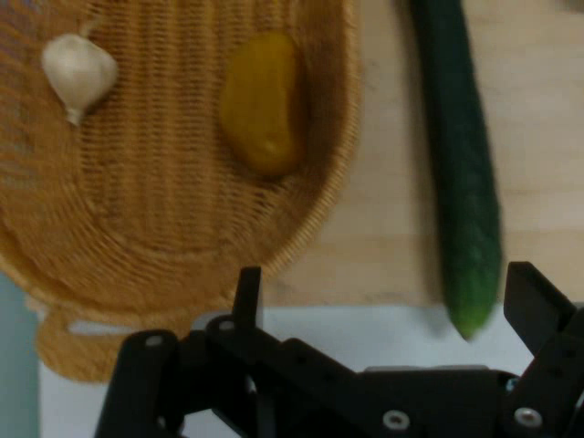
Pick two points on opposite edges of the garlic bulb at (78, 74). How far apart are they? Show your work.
Physical span ≈ 4.6 cm
Opposite edges: (53, 88), (112, 58)
Apparent span = √((112 − 53)² + (88 − 58)²) = 66 px
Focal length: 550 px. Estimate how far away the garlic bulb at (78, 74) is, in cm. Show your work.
Depth = focal length × physical span ÷ apparent span = 550 × 4.6 ÷ 66 = 38.3 cm
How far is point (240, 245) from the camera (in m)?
0.376
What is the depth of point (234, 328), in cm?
13.3
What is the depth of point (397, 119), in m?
0.380
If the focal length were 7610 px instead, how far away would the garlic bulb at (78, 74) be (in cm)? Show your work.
Depth = focal length × physical span ÷ apparent span = 7610 × 4.6 ÷ 66 = 530.4 cm
